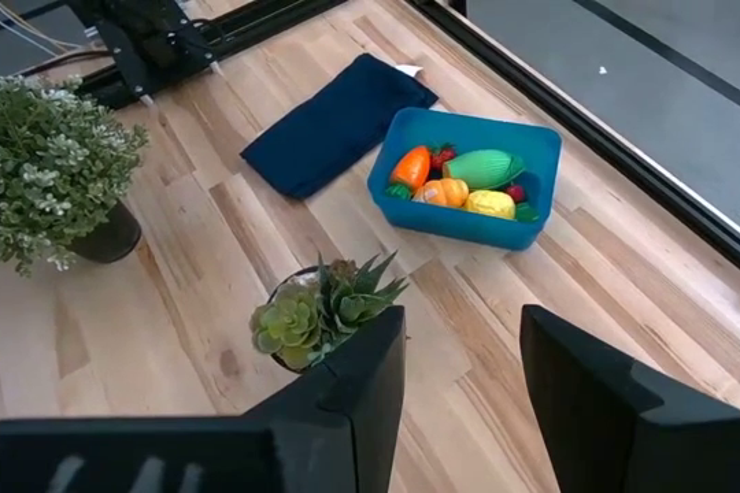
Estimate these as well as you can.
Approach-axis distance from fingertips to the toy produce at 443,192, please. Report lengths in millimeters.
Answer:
358 millimeters.
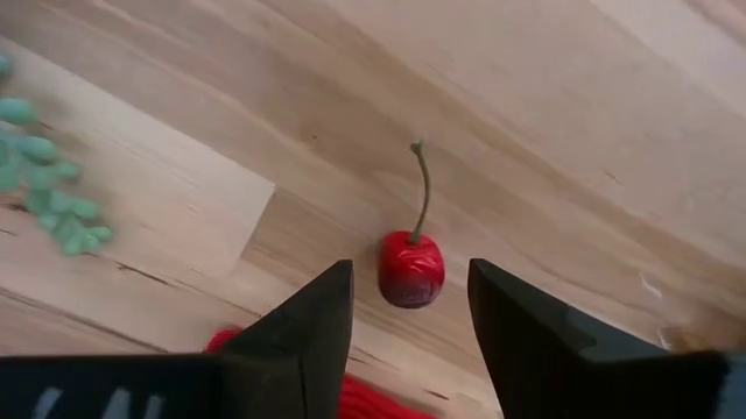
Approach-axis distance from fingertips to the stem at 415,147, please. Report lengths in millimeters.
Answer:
9 millimeters.
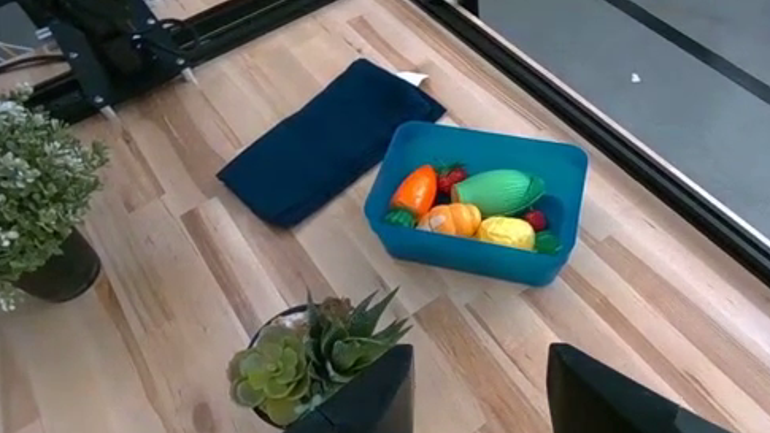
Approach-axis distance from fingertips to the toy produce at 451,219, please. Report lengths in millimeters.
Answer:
358 millimeters.
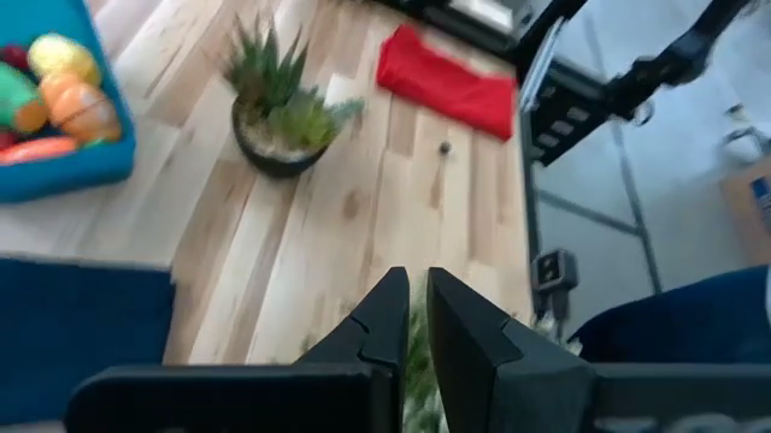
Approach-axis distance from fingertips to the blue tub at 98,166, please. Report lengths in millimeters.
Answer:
222 millimeters.
